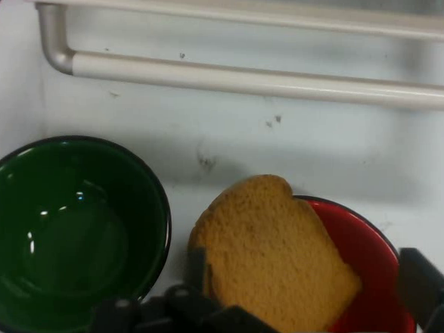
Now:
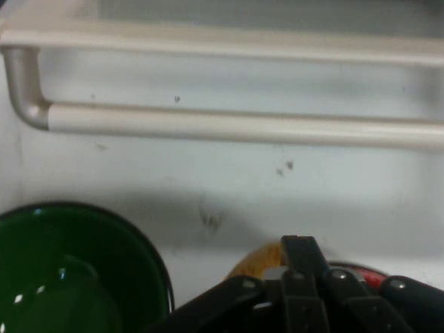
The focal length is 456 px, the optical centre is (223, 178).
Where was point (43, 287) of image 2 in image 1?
[65, 206]
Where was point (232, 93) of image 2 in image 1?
[232, 52]
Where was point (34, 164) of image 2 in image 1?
[57, 106]
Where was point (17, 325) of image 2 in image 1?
[41, 233]
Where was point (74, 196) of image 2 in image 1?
[90, 135]
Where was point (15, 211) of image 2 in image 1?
[44, 141]
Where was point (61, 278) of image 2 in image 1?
[79, 199]
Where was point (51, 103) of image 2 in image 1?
[75, 52]
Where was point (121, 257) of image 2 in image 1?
[129, 185]
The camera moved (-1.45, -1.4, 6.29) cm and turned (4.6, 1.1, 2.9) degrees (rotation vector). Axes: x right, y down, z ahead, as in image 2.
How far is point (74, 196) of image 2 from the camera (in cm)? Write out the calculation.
Same point in image 1: (90, 135)
Lens distortion: small
Without the rotation = (90, 135) rotated by (-4.6, -1.1, -2.9) degrees = (80, 179)
Shift in y = 179 − 196 = -17 px
Pixels from centre = 179 − 178 = 1 px
Depth = (focal length × move down − pixels from centre × move ahead) ÷ shift = (456 × (-1.4) − 1 × 6.29) ÷ (-17) = (-638.4 − 6.29) ÷ (-17) = -644.69 ÷ (-17) = 37.9 cm
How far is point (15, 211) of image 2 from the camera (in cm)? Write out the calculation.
Same point in image 1: (44, 141)
Lens distortion: small
Without the rotation = (44, 141) rotated by (-4.6, -1.1, -2.9) degrees = (34, 187)
Shift in y = 187 − 211 = -24 px
Pixels from centre = 187 − 178 = 9 px
Depth = (focal length × move down − pixels from centre × move ahead) ÷ shift = (456 × (-1.4) − 9 × 6.29) ÷ (-24) = (-638.4 − 56.61) ÷ (-24) = -695.01 ÷ (-24) = 29.0 cm
